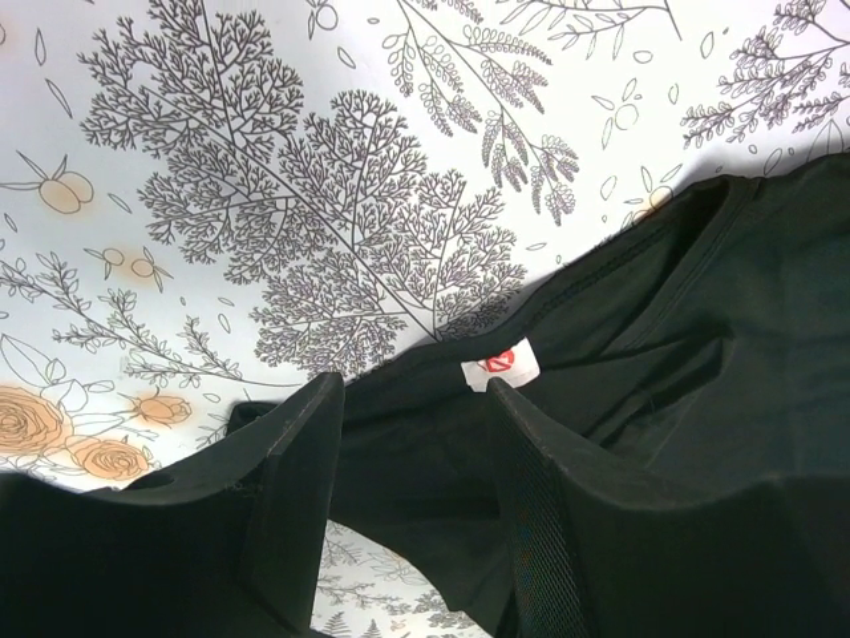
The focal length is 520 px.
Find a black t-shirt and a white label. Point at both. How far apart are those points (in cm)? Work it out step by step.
Black t-shirt: pixel (727, 286), depth ≈ 21.9 cm
White label: pixel (514, 366), depth ≈ 22.0 cm
Gap in the image plane ≈ 9.6 cm
Depth gap = 22.0 - 21.9 = 0.1 cm
Distance = sqrt(gap in the image plane^2 + depth gap^2) = sqrt(9.6^2 + 0.1^2) = 9.6 cm
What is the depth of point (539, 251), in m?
0.193
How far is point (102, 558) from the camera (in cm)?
4.4
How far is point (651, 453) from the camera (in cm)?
28.2
